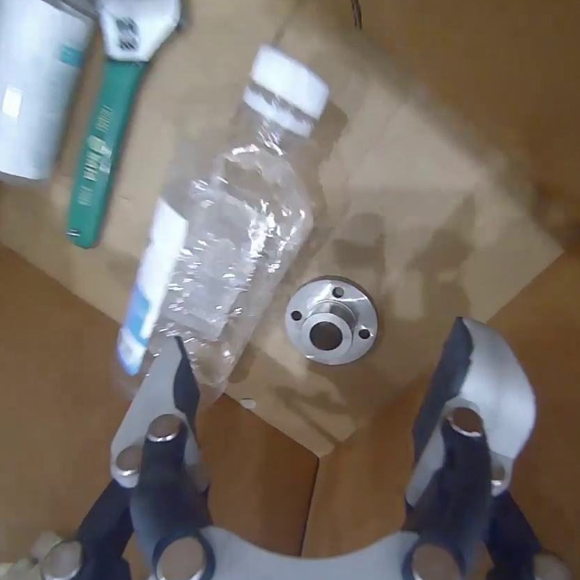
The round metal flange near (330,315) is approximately five centimetres in width.
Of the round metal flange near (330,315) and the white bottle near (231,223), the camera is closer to the white bottle.
